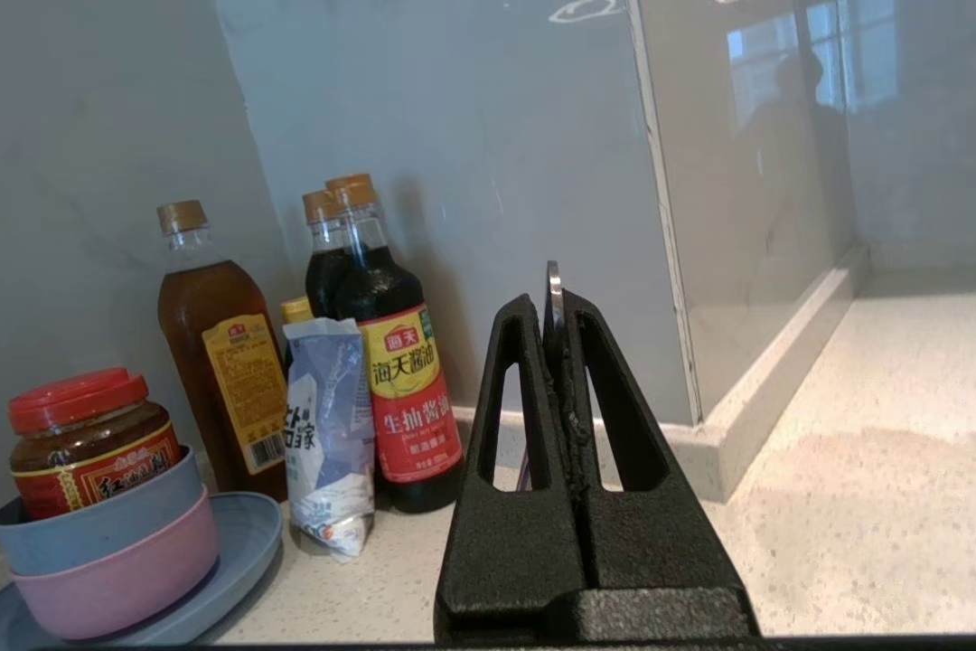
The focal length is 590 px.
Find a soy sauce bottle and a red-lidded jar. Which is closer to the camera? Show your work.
Soy sauce bottle: pixel (380, 290), depth ≈ 41.7 cm
Red-lidded jar: pixel (95, 446), depth ≈ 35.2 cm
Comparison: 35.2 < 41.7
Answer: red-lidded jar
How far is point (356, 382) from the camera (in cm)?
41.4
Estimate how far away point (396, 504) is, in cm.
45.0
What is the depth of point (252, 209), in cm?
60.5
